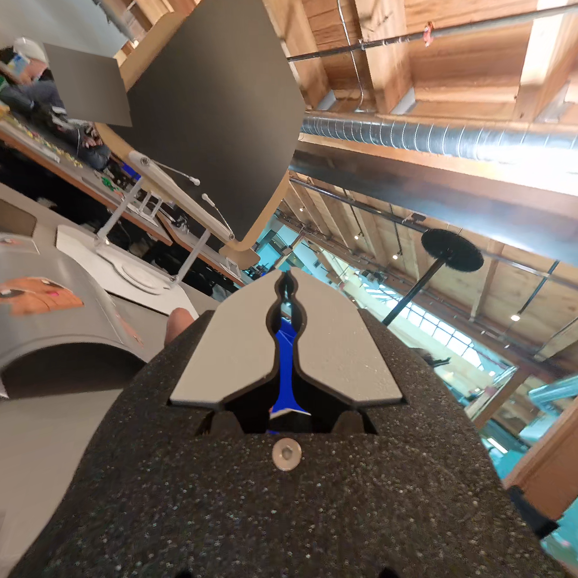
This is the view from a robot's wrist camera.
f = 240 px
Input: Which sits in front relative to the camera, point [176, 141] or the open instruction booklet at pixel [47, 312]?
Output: open instruction booklet at pixel [47, 312]
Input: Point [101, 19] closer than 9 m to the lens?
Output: Yes.
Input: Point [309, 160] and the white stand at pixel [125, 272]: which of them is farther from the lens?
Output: point [309, 160]
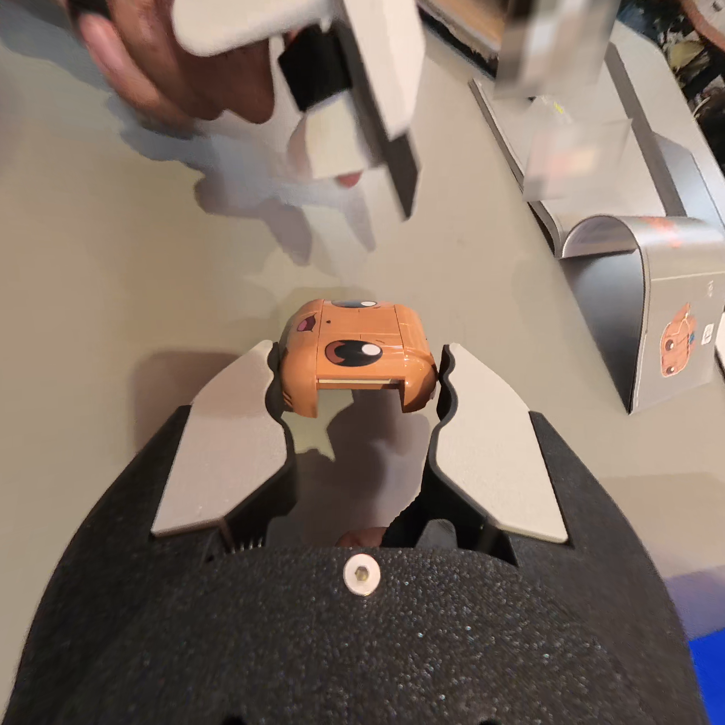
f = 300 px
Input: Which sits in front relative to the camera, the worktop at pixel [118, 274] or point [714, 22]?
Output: worktop at pixel [118, 274]
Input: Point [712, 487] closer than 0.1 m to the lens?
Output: No.
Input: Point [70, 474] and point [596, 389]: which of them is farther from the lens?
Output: point [596, 389]
